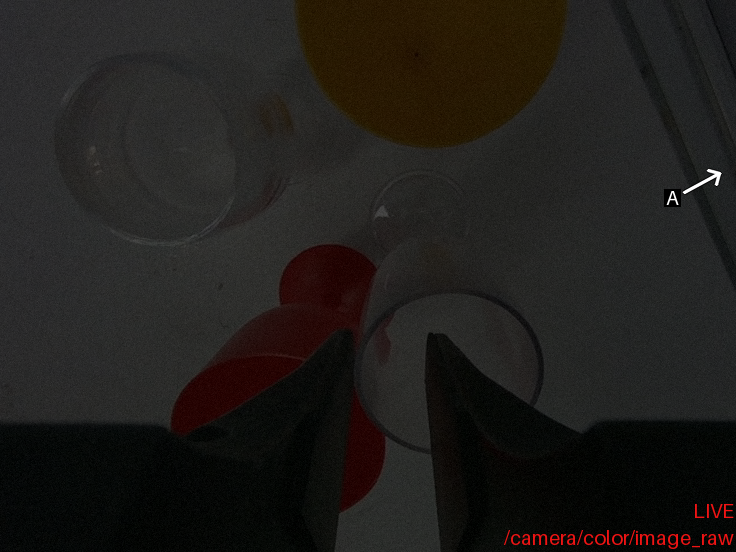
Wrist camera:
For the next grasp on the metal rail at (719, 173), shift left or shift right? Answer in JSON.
{"value": "right"}

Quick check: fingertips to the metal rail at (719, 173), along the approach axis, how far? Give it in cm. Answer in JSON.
{"value_cm": 19.3}

